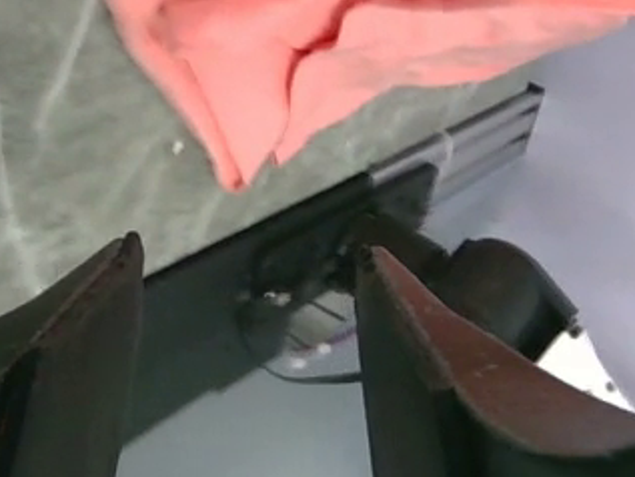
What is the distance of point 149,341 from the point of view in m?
0.428

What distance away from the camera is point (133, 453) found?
48.4 centimetres

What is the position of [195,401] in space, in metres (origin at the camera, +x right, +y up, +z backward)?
(-0.079, -0.104, -0.510)

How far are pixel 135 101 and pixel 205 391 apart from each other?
0.241m

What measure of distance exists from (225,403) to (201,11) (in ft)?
1.038

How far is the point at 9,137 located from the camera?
29.2 cm

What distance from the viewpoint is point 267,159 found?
438mm

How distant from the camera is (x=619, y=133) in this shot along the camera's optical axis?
2.317ft

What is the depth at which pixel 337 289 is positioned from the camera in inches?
21.61

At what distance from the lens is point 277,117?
392 mm

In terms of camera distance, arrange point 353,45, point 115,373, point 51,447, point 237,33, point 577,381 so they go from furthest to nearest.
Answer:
1. point 577,381
2. point 353,45
3. point 237,33
4. point 115,373
5. point 51,447

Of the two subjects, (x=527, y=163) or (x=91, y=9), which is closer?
(x=91, y=9)

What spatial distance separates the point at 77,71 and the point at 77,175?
0.049 metres

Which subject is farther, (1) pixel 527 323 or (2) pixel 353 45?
(1) pixel 527 323

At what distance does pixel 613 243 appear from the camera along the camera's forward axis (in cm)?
74.9

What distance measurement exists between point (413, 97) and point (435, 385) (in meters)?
0.470

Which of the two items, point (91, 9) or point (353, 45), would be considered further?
point (353, 45)

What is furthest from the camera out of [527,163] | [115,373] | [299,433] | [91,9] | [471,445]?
[527,163]

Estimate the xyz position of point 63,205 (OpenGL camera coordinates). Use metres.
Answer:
(-0.110, 0.014, -0.333)

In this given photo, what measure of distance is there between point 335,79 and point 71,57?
157 mm

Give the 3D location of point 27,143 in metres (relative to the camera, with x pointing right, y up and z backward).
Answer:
(-0.114, 0.037, -0.300)

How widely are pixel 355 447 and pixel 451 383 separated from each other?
30.45 inches

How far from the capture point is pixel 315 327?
57.5cm
